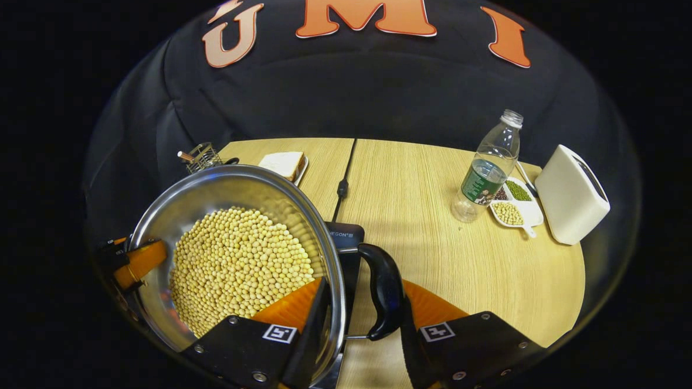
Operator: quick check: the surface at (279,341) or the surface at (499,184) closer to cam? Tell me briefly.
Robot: the surface at (279,341)
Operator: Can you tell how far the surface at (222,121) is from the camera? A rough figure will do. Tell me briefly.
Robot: The camera is 62 cm from the surface at (222,121).
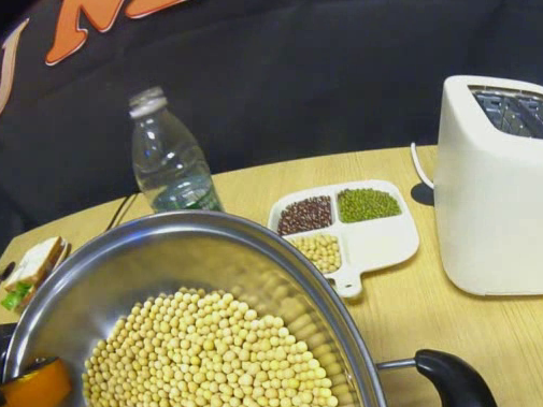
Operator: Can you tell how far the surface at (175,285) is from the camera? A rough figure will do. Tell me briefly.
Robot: The camera is 24 cm from the surface at (175,285).
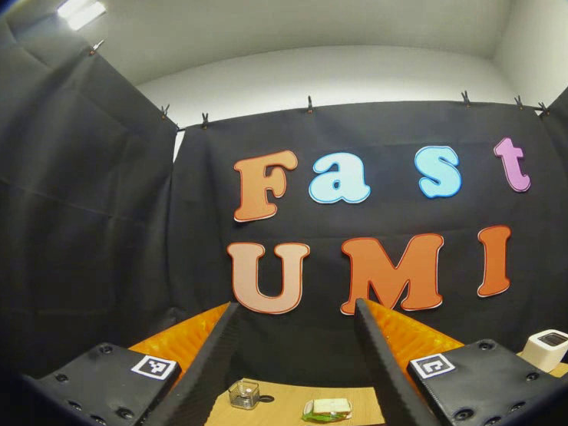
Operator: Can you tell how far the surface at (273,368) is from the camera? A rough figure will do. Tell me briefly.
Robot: The camera is 69 cm from the surface at (273,368).
